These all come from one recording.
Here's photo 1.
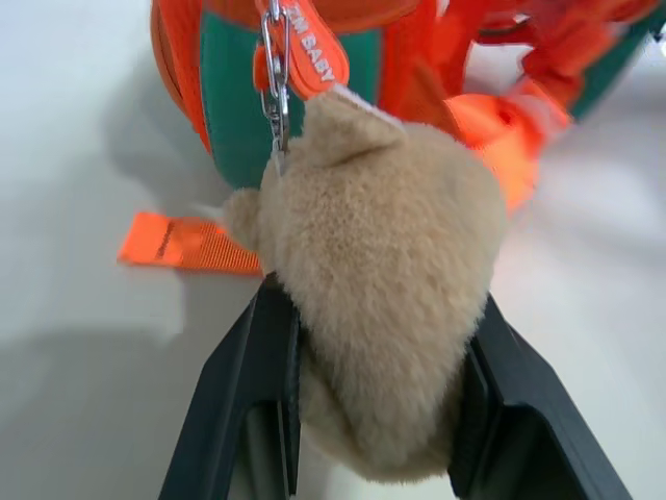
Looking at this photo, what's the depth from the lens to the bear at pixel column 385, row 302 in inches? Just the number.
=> 2.5
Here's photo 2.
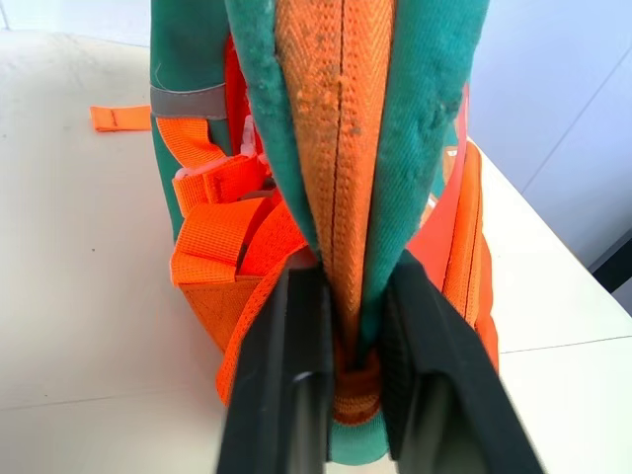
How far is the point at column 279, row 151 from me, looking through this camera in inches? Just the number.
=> 2.6
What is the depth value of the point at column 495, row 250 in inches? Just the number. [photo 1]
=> 2.8
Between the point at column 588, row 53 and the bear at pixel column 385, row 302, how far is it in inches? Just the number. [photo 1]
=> 6.9
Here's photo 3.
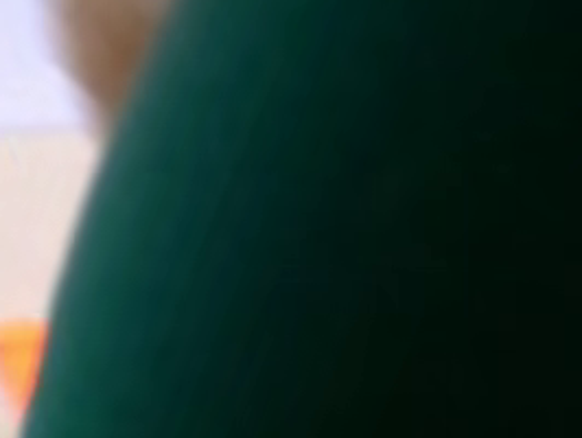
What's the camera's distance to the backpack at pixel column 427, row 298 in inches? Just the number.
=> 2.8
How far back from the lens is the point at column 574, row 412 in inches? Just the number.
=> 2.6
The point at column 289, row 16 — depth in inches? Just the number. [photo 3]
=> 3.8
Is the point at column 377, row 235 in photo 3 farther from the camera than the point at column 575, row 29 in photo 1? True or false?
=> false
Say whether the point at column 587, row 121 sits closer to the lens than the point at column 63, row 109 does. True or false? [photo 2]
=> false
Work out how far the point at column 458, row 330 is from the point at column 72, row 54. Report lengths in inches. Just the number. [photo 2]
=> 18.8
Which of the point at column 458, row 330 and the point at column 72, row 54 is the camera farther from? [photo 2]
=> point at column 72, row 54
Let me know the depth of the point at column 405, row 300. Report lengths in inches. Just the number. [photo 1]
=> 2.5
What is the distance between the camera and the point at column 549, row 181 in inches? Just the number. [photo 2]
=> 29.5
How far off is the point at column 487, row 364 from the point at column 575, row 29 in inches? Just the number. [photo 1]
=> 6.6
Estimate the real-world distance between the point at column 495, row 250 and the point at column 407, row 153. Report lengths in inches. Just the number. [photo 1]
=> 0.9
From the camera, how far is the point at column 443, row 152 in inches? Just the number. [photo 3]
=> 2.9
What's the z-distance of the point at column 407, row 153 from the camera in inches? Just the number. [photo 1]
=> 2.8
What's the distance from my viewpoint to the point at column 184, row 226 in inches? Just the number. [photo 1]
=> 6.9
